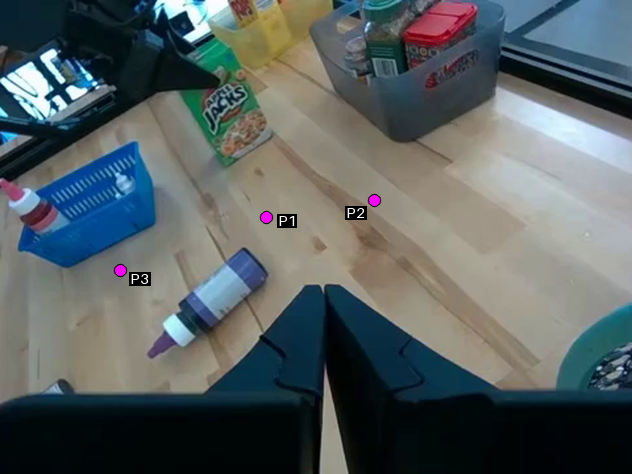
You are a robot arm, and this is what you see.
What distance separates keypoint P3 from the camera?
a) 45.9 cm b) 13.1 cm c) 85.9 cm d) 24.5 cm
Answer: a
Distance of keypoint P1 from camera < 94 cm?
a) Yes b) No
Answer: a
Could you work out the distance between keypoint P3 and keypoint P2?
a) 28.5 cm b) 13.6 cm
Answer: a
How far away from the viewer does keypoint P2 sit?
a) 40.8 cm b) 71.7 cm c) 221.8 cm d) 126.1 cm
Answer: a
